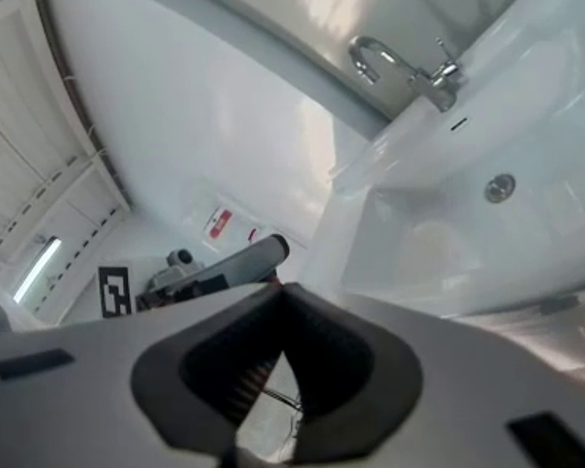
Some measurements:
What's the distance from my viewpoint to the spot at pixel (430, 160) in cm?
Answer:
51.4 cm
Which one is less deep in the scene, the spot at pixel (114, 15) or the spot at pixel (386, 5)?
Answer:
the spot at pixel (386, 5)
How long would a straight line from the spot at pixel (147, 163) to the spot at pixel (114, 15) be in cm?
Answer:
134.2 cm
